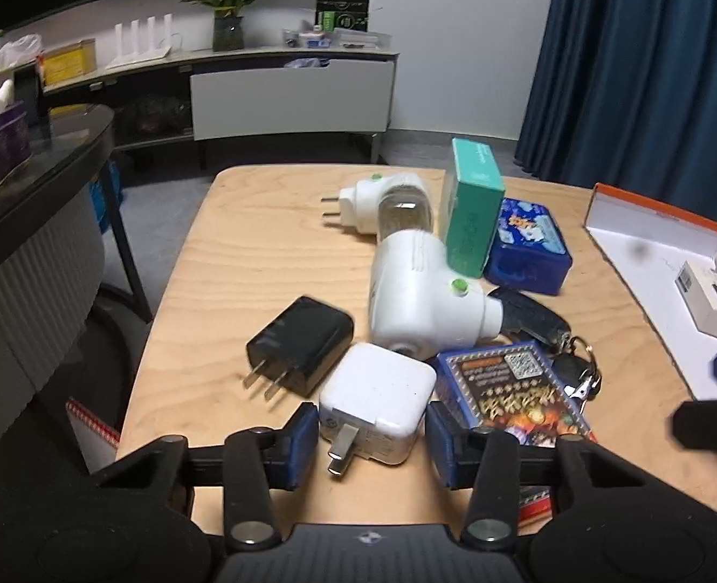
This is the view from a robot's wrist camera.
How far away from the viewer does the spot at pixel (662, 264) sit?
Answer: That's 32.4 centimeters.
How far is the spot at pixel (402, 181) from where the picture was taken?
Answer: Roughly 26.5 centimeters.
Determine whether the spot at pixel (563, 16) is located at a distance greater than 80 centimeters from the camera.
Answer: yes
Which sits further from the lens, the spot at pixel (495, 128) or the spot at pixel (244, 505)?
Answer: The spot at pixel (495, 128) lies farther out.
What depth does the camera see the spot at pixel (59, 189) at?
Answer: The spot at pixel (59, 189) sits about 27.1 centimeters away.
Between the spot at pixel (662, 264) and the spot at pixel (495, 128), how far is it?
Answer: roughly 162.0 centimeters
Distance of the spot at pixel (129, 423) from the lens?
Answer: About 16.3 centimeters.
